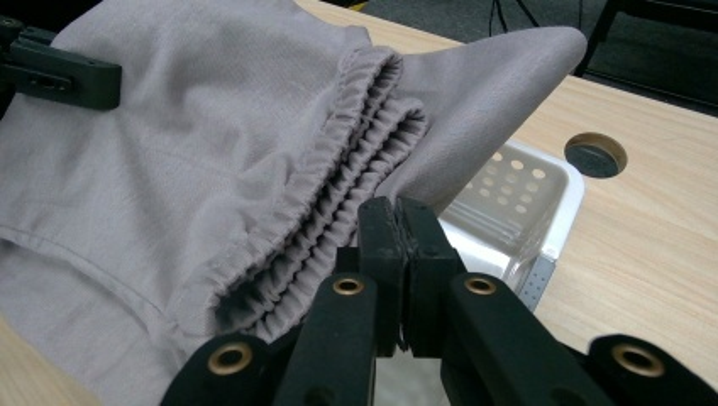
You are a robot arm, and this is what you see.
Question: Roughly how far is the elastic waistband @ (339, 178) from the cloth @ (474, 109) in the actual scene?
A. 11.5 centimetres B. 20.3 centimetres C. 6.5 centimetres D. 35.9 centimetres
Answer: C

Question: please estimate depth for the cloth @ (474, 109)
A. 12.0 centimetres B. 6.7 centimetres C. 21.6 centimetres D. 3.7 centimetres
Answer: A

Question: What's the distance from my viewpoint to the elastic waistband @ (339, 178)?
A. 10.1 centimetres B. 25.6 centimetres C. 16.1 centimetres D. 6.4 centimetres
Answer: C

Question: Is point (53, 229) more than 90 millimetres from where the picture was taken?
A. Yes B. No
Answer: A

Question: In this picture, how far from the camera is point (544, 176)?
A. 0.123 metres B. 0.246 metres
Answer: B

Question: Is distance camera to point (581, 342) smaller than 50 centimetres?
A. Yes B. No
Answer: A

